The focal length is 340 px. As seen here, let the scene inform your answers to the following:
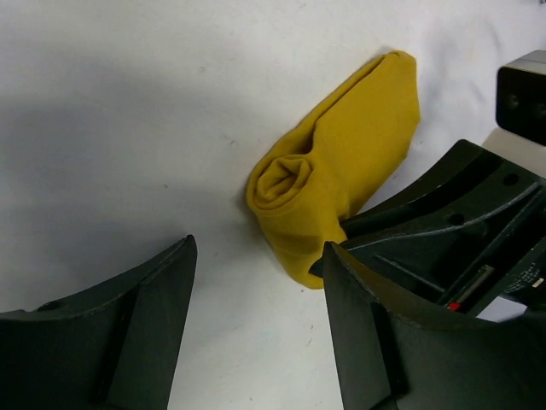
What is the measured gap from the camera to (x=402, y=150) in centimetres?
24.3

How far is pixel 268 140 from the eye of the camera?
0.165 metres

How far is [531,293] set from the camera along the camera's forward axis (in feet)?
0.700

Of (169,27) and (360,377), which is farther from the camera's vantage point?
(169,27)

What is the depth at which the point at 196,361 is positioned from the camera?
0.591 ft

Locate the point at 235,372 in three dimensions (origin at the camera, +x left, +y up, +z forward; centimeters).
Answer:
(2.2, -10.3, 20.7)

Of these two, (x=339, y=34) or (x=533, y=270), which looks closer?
(x=339, y=34)

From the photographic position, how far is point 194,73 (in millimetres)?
129

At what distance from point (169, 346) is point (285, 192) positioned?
0.269 ft

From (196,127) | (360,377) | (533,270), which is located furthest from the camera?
(533,270)

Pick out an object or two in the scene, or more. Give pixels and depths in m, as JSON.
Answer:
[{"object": "sock", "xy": [286, 175], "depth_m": 0.164}]

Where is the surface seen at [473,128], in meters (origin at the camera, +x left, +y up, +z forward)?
(-0.211, 0.082, 0.346)

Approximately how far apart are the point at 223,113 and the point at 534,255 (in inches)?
6.98

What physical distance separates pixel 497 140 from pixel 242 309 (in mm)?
190

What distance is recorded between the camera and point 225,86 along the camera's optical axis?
5.52 inches

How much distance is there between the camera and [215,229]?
0.527 ft

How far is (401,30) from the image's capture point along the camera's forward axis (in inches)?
8.26

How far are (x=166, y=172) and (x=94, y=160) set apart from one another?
2.8 cm
